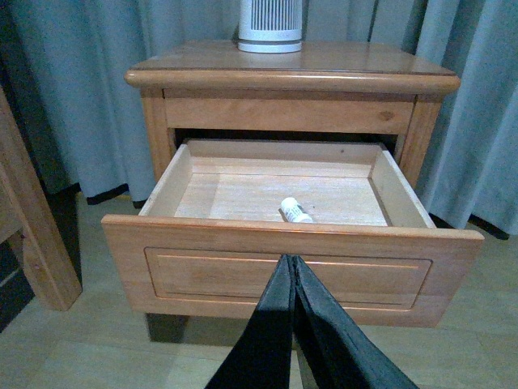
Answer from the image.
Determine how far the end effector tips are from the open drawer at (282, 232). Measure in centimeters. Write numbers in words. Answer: twenty-one centimetres
